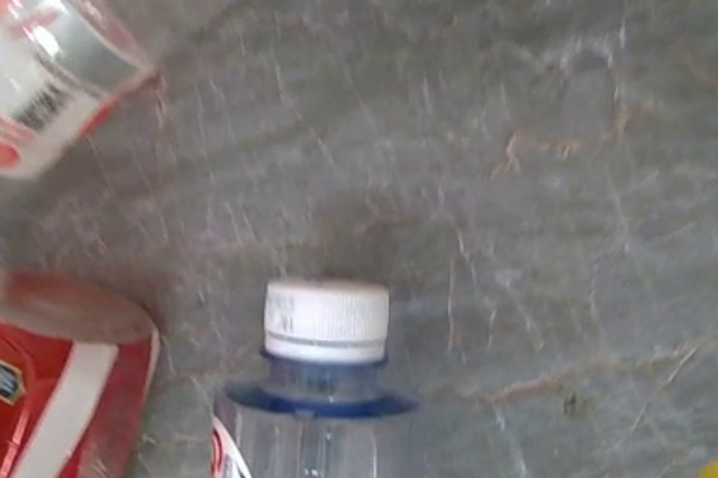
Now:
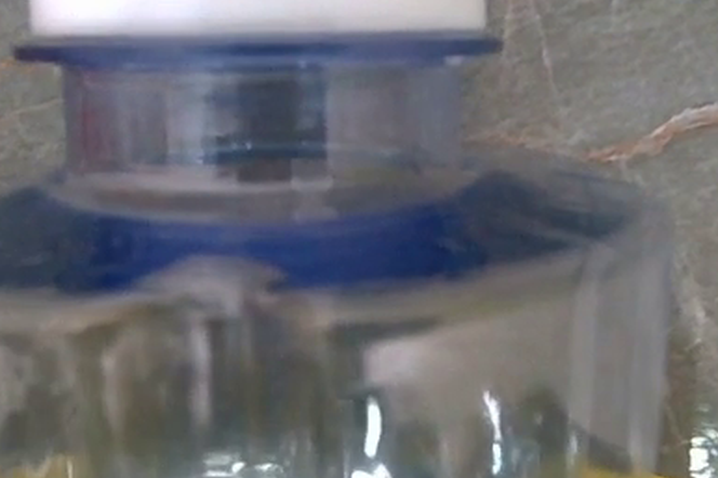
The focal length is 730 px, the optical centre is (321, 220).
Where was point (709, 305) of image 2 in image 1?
[527, 464]
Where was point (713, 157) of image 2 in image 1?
[527, 402]
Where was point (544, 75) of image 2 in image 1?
[463, 363]
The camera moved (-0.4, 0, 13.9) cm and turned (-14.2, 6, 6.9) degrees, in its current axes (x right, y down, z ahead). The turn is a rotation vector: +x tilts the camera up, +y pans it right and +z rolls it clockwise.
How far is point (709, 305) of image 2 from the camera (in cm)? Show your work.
Same point in image 1: (527, 464)
Lens distortion: small
Corrected for the turn = (527, 464) rotated by (14.2, -6, -6.9) degrees = (454, 252)
Shift in x = 454 - 709 = -255 px
Pixels from centre = 454 - 321 = 133 px
Depth = (focal length * move right - pixels from centre * move ahead) / shift = (730 * (-0.4) - 133 * 13.9) / (-255) = (-292 - 1848.7) / (-255) = -2140.7 / (-255) = 8.4 cm
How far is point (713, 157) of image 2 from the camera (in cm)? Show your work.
Same point in image 1: (527, 402)
Lens distortion: small
Corrected for the turn = (527, 402) rotated by (14.2, -6, -6.9) degrees = (451, 196)
Shift in x = 451 - 713 = -262 px
Pixels from centre = 451 - 321 = 130 px
Depth = (focal length * move right - pixels from centre * move ahead) / shift = (730 * (-0.4) - 130 * 13.9) / (-262) = (-292 - 1807) / (-262) = -2099 / (-262) = 8.0 cm
